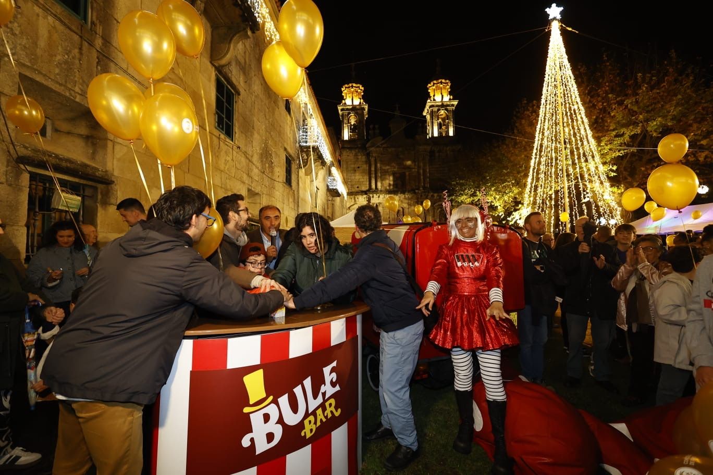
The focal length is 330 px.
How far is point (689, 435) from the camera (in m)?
1.90
